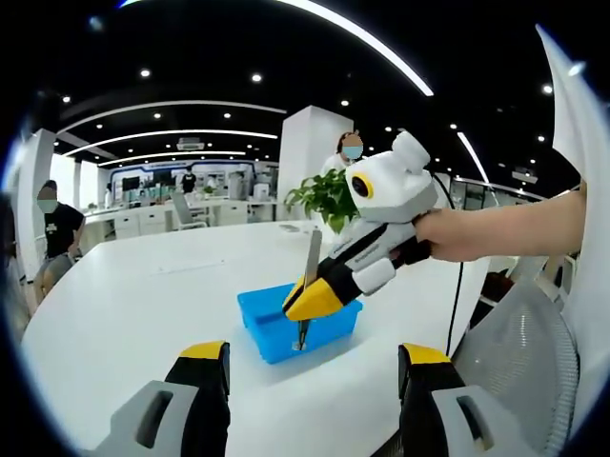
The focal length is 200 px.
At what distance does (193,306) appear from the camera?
1.098 ft

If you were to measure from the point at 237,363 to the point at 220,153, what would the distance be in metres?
5.616

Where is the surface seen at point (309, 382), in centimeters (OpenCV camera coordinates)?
(-0.8, 16.8, 21.2)

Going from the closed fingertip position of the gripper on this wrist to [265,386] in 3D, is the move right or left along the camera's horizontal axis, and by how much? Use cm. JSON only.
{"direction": "left", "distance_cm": 6.4}

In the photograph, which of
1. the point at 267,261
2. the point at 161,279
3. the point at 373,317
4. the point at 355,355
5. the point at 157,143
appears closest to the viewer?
the point at 355,355

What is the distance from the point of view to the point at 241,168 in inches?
186.64

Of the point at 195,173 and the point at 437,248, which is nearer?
the point at 437,248

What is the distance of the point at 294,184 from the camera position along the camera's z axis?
326.9 centimetres

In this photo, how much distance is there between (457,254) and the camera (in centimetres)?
17.4

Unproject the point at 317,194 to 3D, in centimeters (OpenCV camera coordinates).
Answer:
(1.0, -20.3, 74.6)

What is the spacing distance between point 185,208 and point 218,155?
361.2cm

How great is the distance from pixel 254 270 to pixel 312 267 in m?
0.393

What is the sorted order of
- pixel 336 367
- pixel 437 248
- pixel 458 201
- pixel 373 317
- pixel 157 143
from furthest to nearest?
pixel 458 201 → pixel 157 143 → pixel 373 317 → pixel 336 367 → pixel 437 248

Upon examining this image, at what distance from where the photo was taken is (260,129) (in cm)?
422.1

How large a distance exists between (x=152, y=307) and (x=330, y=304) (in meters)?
0.376

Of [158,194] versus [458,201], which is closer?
[158,194]

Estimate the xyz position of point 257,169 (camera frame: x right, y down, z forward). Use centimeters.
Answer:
(-147.3, -200.6, 473.2)

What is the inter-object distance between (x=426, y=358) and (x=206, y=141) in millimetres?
5788

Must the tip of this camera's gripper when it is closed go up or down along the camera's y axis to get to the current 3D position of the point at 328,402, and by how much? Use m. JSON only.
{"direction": "down", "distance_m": 0.120}

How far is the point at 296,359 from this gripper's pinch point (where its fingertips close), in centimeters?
16.8

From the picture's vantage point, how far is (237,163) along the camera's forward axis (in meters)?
4.669

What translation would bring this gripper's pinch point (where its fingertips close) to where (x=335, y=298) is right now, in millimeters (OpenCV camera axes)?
(12, -18, 43)

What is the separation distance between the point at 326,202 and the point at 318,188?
0.064m

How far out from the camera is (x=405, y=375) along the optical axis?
7.8 cm

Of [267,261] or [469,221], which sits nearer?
[469,221]

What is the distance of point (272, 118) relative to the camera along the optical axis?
3.659 metres

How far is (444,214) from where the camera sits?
0.520 ft
